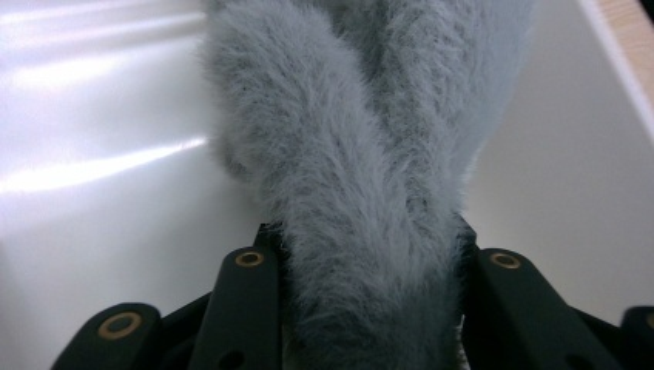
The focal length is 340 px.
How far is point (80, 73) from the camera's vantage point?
0.144m

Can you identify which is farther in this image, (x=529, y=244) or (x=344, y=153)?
(x=529, y=244)

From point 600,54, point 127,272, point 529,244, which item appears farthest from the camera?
point 600,54

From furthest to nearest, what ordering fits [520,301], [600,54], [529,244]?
[600,54] > [529,244] > [520,301]

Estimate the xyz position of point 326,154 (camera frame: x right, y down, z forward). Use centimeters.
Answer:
(0.0, -0.7, 7.4)

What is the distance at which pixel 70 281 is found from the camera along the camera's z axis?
0.427ft

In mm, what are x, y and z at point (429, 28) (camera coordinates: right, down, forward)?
(23, -36, 76)

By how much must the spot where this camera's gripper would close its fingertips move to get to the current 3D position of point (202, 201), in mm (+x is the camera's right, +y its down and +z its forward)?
(-66, 0, 37)

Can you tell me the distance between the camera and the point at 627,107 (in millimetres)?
268

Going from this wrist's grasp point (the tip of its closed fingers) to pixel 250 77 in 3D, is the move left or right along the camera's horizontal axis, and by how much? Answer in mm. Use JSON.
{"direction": "left", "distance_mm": 27}

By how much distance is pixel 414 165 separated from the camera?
0.075 meters

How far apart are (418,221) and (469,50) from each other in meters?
0.041

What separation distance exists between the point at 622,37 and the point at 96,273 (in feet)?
1.350

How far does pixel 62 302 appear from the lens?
0.420ft

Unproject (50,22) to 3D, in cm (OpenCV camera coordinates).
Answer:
(-11.9, -7.0, 14.3)

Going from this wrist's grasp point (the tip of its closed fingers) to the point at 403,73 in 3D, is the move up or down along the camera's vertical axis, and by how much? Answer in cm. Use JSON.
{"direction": "up", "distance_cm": 3.3}

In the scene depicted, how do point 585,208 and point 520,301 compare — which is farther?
point 585,208

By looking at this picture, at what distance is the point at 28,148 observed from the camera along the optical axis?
0.133 metres

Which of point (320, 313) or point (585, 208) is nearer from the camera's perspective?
point (320, 313)

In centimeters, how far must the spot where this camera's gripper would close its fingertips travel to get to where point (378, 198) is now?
4.1

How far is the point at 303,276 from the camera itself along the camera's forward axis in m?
0.072

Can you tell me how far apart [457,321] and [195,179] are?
0.122 meters

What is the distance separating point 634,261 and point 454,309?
25.2 centimetres

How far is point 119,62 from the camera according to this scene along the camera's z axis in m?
0.149

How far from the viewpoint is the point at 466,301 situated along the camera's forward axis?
0.242ft

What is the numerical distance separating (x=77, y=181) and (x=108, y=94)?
0.040m

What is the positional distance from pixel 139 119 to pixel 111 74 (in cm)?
2.3
